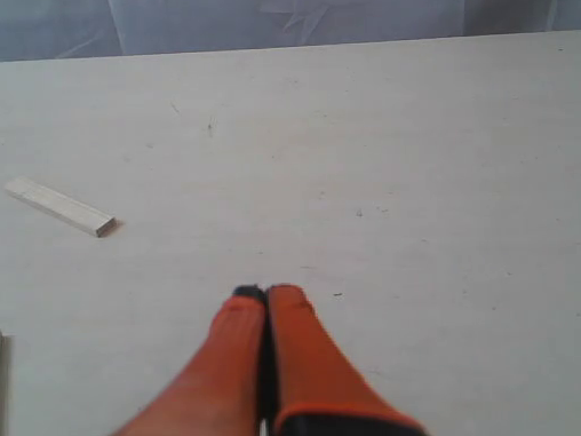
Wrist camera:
Q: How far does the spot at pixel <464, 359> lie from the point of view of this shot? Round it.
A: 32 cm
Q: does the spot at pixel <504, 204> exceed 70 cm in distance from the camera
A: No
Q: the depth at the spot at pixel <341, 145>? Round it.
A: 49 cm
Q: Give me the range from the camera to the spot at pixel <161, 100>. Round it.
A: 57 cm
Q: What depth would a depth sensor at the camera report for the spot at pixel <422, 101>? Round it.
A: 54 cm
Q: How far does the spot at pixel <252, 258> lie from the point of view of this shot? Round it.
A: 38 cm
Q: Find the real distance, not the image one, between the spot at pixel <464, 359> and the spot at pixel <504, 204>. Round it.
A: 15 cm
Q: What's the straight distance from the spot at pixel <252, 258> over to the spot at pixel <437, 0>? Round it.
A: 50 cm
